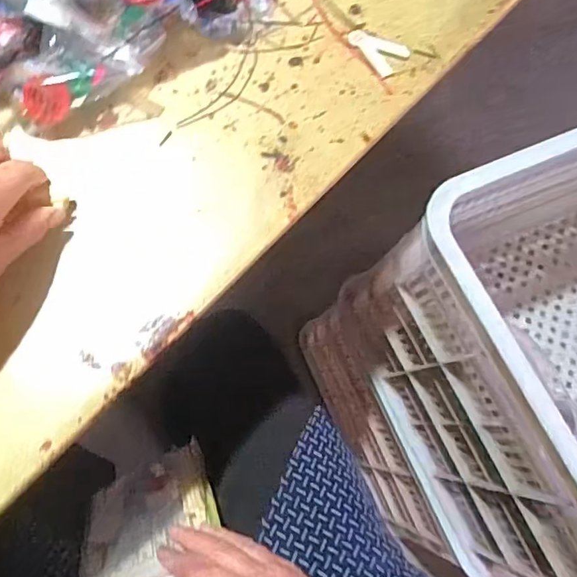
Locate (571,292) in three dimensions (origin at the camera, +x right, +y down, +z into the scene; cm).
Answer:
(38.2, -0.2, 84.8)

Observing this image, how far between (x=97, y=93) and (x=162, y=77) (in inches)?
2.25

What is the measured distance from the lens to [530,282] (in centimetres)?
83.1

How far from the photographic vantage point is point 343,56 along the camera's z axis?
0.402m

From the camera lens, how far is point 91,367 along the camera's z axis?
31.5 centimetres

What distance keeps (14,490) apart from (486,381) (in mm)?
414

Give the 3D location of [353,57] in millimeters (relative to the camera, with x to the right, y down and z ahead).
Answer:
(45, -175, 402)

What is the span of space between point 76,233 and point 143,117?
0.100 m

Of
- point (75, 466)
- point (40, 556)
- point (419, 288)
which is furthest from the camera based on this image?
point (75, 466)

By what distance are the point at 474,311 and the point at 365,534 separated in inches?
8.38

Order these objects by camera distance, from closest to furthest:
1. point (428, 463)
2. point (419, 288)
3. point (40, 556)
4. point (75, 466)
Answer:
point (40, 556), point (419, 288), point (75, 466), point (428, 463)

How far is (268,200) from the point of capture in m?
0.364

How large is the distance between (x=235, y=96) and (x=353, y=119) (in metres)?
0.087

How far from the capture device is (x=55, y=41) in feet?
1.039

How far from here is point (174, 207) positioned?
35.8 centimetres

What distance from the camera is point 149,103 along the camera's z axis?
0.367 metres

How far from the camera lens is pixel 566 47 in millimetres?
1502

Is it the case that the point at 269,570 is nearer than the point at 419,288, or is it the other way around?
the point at 269,570

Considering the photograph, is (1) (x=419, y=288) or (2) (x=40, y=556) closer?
(2) (x=40, y=556)

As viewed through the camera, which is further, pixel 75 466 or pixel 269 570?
pixel 75 466

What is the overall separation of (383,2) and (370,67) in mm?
64

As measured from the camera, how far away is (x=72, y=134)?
352mm

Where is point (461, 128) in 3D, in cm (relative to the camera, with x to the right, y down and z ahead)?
(39.1, -38.6, 133.8)
